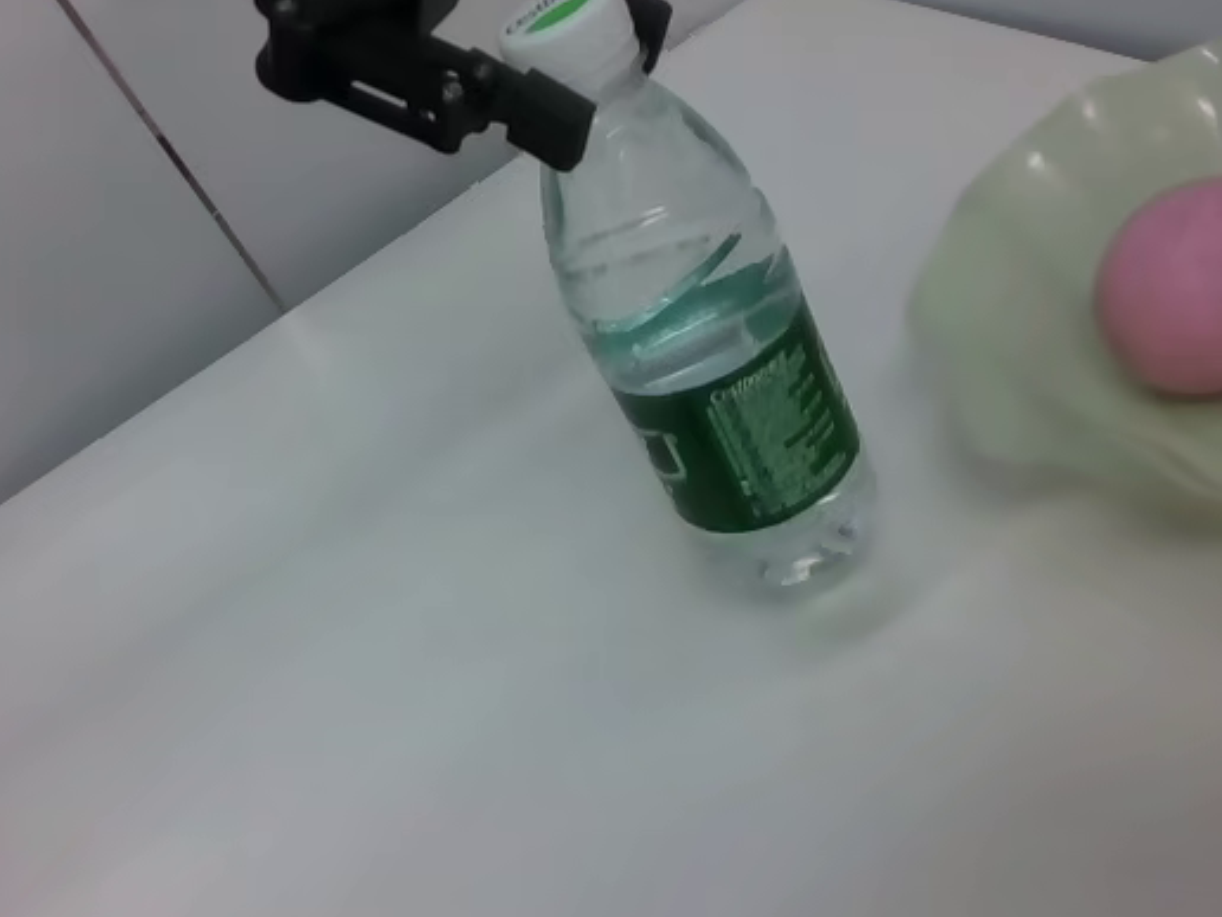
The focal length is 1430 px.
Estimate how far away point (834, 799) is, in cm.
40.1
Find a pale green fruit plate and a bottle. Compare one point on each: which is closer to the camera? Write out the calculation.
Pale green fruit plate: at (1040, 396), depth ≈ 44.4 cm
Bottle: at (666, 254), depth ≈ 38.3 cm
Depths: 38.3 < 44.4
Closer: bottle
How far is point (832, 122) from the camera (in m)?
0.684
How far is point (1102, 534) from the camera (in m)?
0.428
